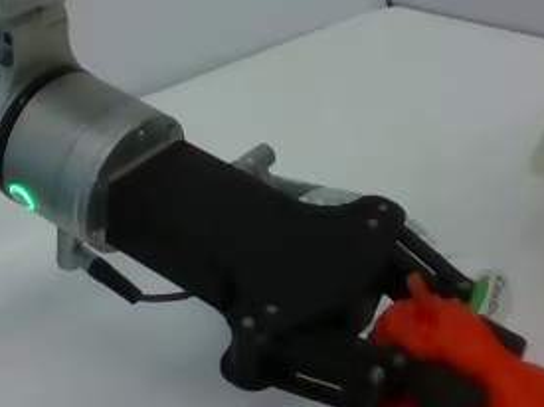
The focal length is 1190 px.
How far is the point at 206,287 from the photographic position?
412 millimetres

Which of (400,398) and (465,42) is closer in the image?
(400,398)

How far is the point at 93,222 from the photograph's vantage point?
438 millimetres

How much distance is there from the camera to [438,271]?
1.391 ft

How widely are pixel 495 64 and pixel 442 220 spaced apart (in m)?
0.23

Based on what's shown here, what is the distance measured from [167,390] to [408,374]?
0.563ft

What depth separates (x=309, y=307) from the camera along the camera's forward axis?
0.39 meters

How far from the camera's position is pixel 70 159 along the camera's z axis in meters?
0.44

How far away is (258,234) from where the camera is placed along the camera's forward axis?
0.41m

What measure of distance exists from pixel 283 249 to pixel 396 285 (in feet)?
0.14

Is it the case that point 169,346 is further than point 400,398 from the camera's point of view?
Yes

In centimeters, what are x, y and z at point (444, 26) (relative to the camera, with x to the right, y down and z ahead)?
(13.1, -13.5, 91.4)

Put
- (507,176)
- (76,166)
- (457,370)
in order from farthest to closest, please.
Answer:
1. (507,176)
2. (76,166)
3. (457,370)

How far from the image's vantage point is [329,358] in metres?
0.39

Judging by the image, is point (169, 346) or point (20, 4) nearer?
point (20, 4)

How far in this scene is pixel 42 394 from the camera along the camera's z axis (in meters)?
0.55

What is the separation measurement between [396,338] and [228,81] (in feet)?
1.81

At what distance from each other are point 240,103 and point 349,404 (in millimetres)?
501

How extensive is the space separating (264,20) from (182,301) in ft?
1.38

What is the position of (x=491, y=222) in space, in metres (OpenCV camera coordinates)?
(0.108, 0.009, 0.600)

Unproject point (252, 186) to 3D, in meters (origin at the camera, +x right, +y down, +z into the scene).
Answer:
(-0.007, -0.006, 0.428)

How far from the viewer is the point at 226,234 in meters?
0.41

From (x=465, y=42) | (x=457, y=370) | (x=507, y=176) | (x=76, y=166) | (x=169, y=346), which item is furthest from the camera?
(x=465, y=42)
